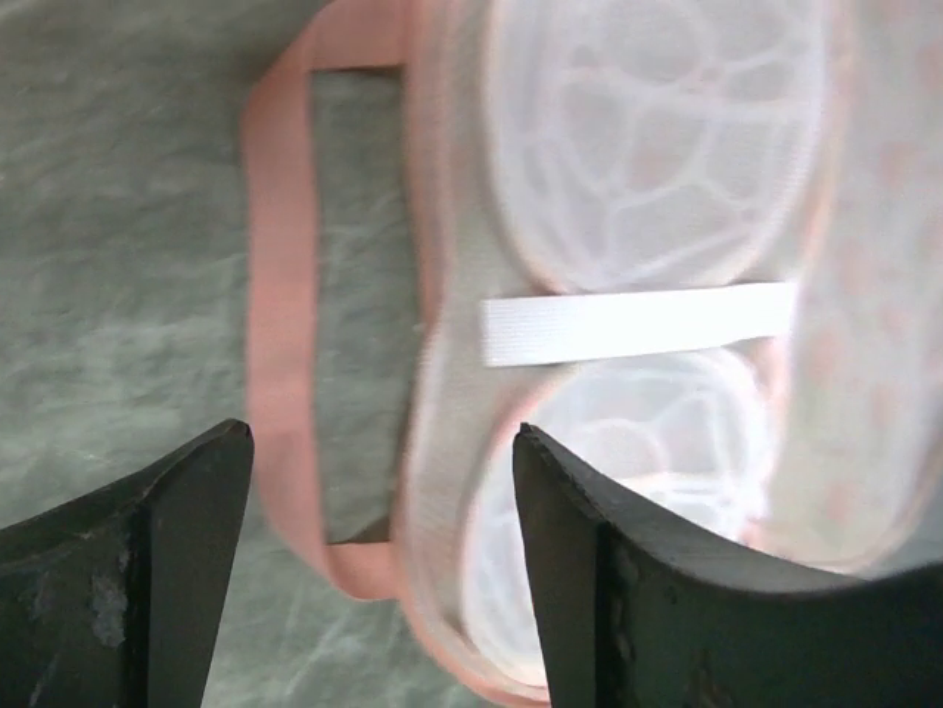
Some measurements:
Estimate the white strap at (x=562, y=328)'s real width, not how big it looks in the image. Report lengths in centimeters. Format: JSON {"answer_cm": 2.2}
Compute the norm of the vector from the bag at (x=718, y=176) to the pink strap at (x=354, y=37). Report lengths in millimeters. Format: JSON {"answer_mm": 143}
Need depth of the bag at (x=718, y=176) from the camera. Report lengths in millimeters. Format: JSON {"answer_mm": 235}
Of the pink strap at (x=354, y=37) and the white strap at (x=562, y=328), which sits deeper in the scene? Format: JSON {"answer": "white strap"}
